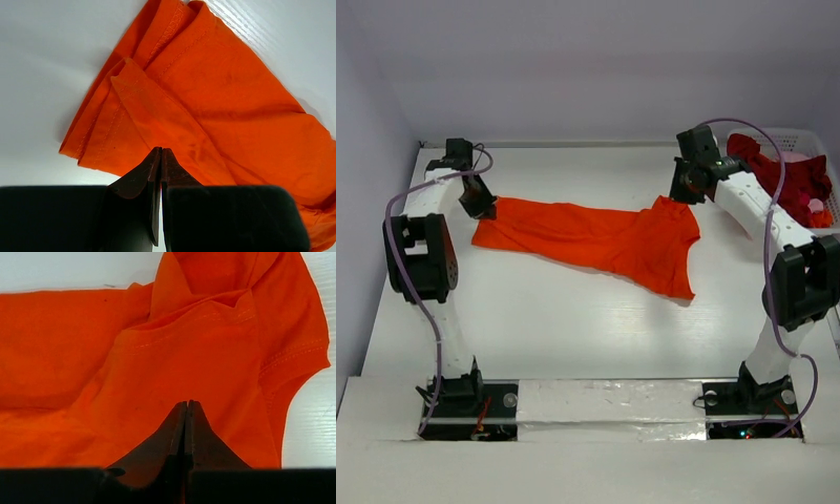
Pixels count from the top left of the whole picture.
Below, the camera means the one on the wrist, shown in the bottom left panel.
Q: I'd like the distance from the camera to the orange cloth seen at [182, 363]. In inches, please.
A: approx. 11 inches
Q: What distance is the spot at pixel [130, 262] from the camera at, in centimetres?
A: approx. 28 centimetres
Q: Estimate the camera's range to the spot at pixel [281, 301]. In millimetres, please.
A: approx. 255 millimetres
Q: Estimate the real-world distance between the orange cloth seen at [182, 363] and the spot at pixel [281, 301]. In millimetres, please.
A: approx. 93 millimetres
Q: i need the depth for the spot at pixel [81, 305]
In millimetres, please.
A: approx. 295 millimetres
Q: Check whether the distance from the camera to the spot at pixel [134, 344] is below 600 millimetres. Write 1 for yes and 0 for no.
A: 1
